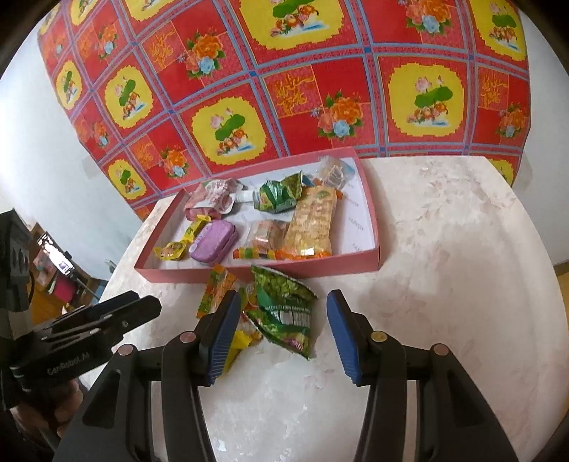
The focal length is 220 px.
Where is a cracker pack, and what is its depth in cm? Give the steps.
Location: (313, 222)
Endpoints: (291, 220), (332, 225)
Span in pixels = √((332 - 291)² + (225 - 220)²) = 41 px
Physical span ≈ 4.0 cm
Depth = focal length × physical span / span in pixels = 220 × 4.0 / 41 = 21.5 cm
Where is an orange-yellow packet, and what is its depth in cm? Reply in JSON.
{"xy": [215, 290], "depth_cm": 16.6}
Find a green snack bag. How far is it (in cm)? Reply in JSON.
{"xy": [285, 309], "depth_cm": 14.4}
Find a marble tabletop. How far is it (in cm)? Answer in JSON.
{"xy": [462, 284], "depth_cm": 13.2}
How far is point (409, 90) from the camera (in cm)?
19.6
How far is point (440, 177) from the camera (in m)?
0.21
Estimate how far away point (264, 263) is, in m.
0.21
